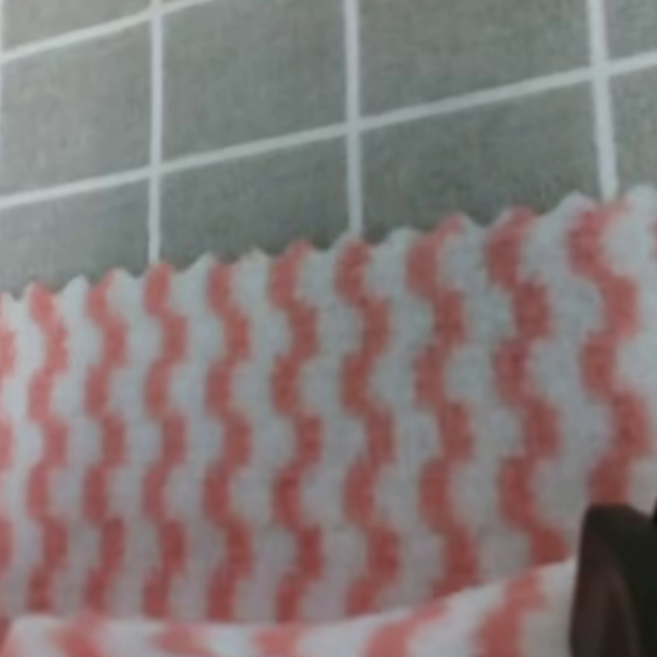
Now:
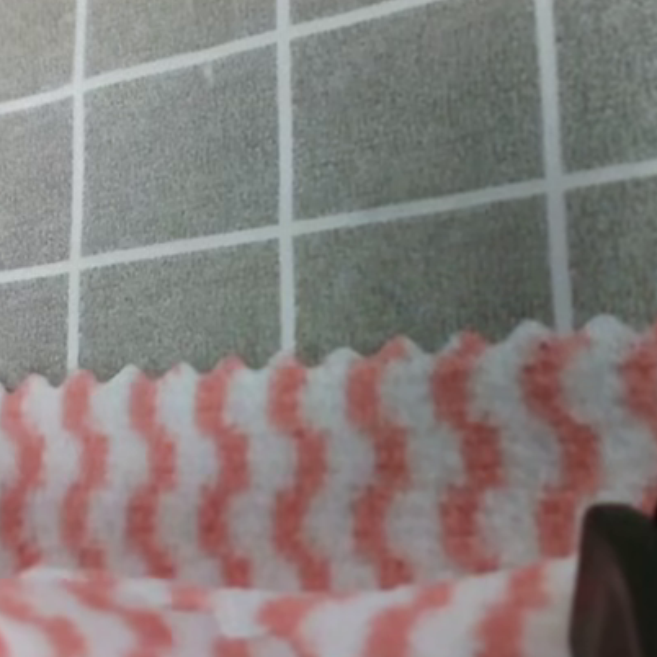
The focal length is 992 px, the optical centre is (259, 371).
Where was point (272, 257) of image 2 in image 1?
[340, 151]
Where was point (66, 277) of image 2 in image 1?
[147, 181]
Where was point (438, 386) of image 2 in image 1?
[491, 254]
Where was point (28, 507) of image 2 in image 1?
[115, 385]
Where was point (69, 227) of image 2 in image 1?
[149, 137]
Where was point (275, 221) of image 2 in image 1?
[343, 119]
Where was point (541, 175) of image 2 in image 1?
[587, 64]
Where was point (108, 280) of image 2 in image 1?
[187, 182]
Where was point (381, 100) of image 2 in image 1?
[440, 7]
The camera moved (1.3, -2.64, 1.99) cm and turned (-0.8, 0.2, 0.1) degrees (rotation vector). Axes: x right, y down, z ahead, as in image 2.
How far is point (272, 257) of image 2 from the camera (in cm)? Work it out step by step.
Same point in image 1: (340, 151)
Lens distortion: small
Without the rotation = (340, 151) rotated by (0.8, -0.2, -0.1) degrees = (336, 136)
Disparity in y = 136 - 257 = -121 px
Pixels from centre = 136 - 371 = -235 px
Depth = (focal length * move down - pixels from centre * move ahead) / disparity = (992 * (-2.64) - (-235) * 1.99) / (-121) = (-2618.88 - (-467.65)) / (-121) = -2151.23 / (-121) = 17.8 cm
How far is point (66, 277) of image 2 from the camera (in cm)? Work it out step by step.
Same point in image 1: (147, 181)
Lens distortion: small
Without the rotation = (147, 181) rotated by (0.8, -0.2, -0.1) degrees = (143, 167)
Disparity in y = 167 - 277 = -110 px
Pixels from centre = 167 - 371 = -204 px
Depth = (focal length * move down - pixels from centre * move ahead) / disparity = (992 * (-2.64) - (-204) * 1.99) / (-110) = (-2618.88 - (-405.96)) / (-110) = -2212.92 / (-110) = 20.1 cm
